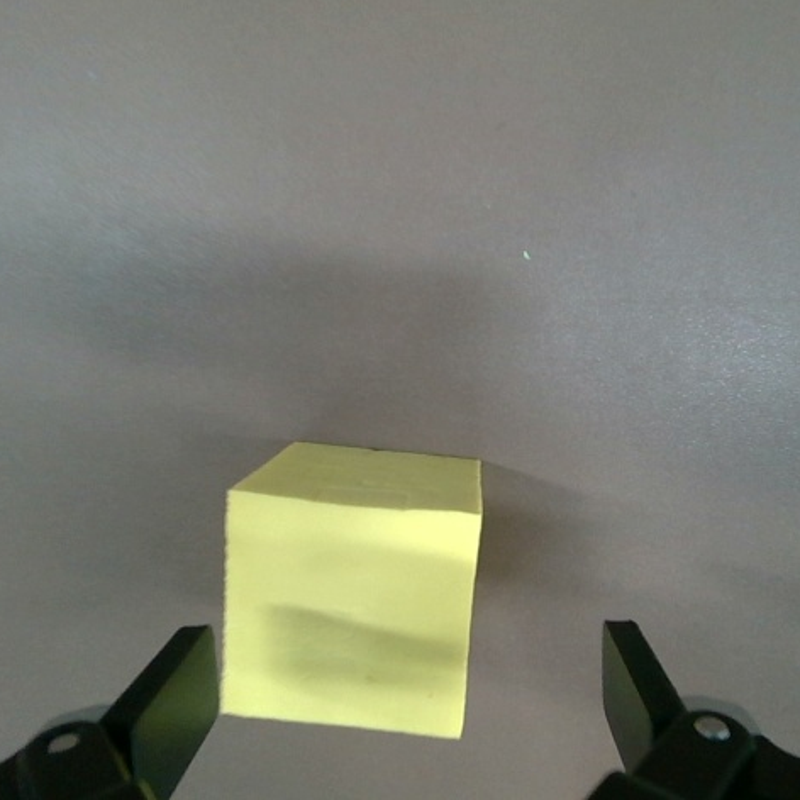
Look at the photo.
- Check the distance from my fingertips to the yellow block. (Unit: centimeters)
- 2.8 centimetres
